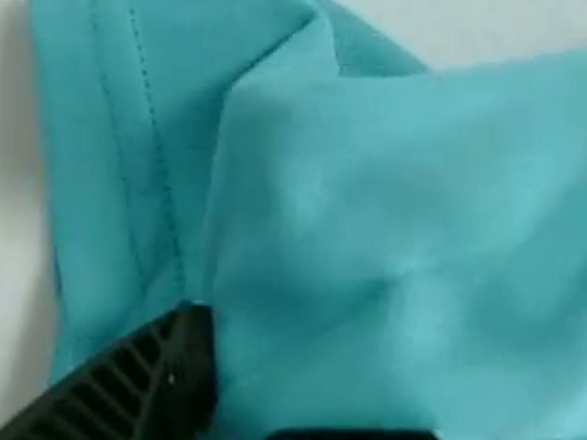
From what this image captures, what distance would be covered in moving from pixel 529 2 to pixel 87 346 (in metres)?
0.110

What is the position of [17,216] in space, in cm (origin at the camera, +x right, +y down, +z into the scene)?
(-6.0, -0.1, 18.4)

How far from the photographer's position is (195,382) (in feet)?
0.400

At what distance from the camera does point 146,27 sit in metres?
0.155

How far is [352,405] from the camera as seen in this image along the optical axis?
4.38 inches

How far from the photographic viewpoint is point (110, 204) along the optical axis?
0.159m

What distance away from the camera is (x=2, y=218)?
0.184 meters

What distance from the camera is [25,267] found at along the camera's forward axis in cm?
18.7

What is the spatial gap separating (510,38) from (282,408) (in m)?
0.098

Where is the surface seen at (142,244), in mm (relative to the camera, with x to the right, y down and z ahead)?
(-28, 5, 160)

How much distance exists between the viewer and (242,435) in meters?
0.119

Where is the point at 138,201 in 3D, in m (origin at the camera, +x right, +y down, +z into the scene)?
(-0.029, -0.004, 0.159)

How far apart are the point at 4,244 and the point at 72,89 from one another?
1.83 inches

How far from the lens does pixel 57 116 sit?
0.520 ft

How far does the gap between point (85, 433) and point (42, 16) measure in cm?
8.6

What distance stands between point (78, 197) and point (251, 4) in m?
0.048

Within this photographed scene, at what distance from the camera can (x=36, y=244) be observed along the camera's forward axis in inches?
7.32
